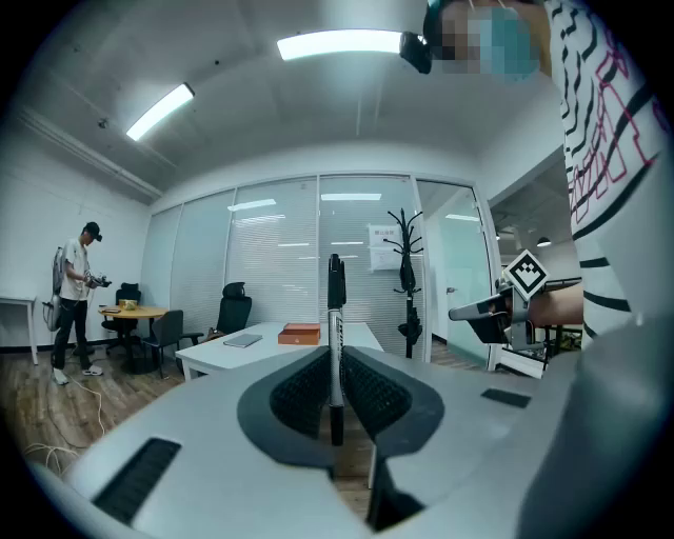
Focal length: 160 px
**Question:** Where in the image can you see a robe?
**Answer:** not found

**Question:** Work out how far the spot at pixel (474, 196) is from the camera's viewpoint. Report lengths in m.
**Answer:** around 1.66 m

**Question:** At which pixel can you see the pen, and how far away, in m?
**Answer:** (334, 338), 0.11 m

